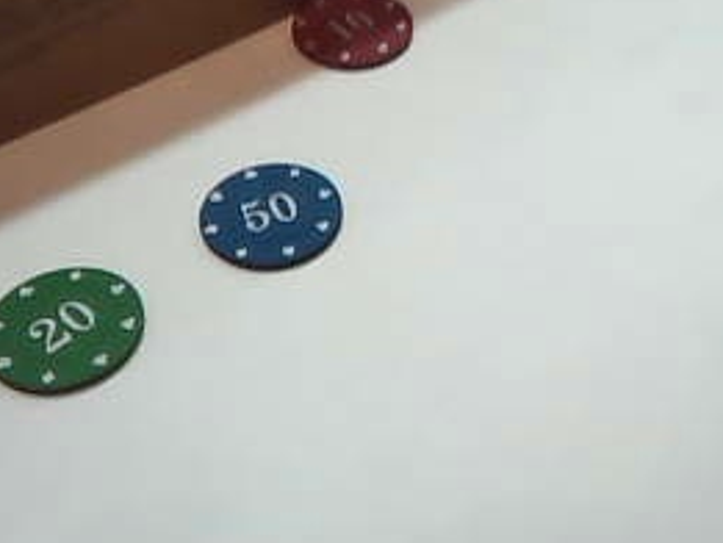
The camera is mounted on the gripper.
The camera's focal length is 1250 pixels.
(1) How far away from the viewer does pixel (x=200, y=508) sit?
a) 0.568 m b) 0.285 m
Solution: b)
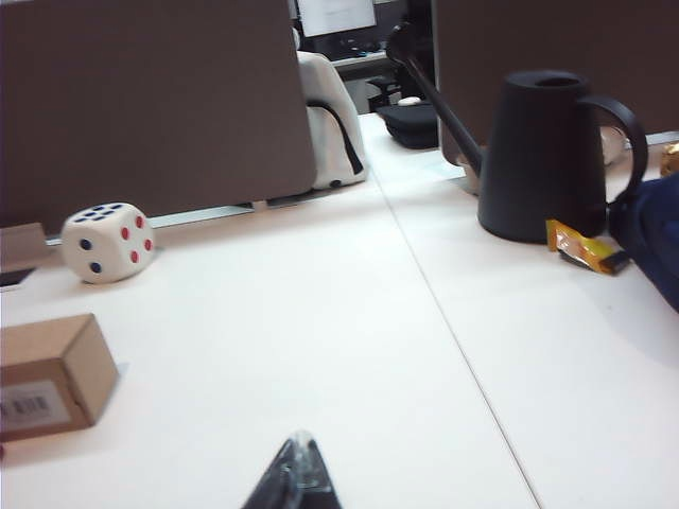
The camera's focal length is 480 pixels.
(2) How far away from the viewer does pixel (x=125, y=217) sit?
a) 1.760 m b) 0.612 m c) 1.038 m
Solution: b)
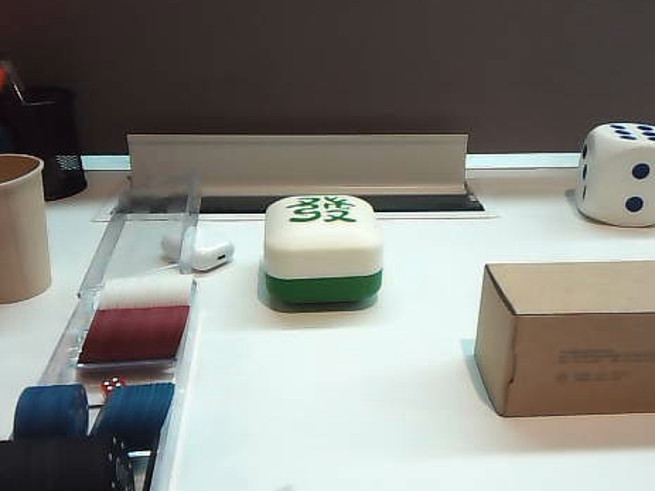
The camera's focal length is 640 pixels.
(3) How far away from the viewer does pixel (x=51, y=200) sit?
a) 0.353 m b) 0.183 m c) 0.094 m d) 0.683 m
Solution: d)
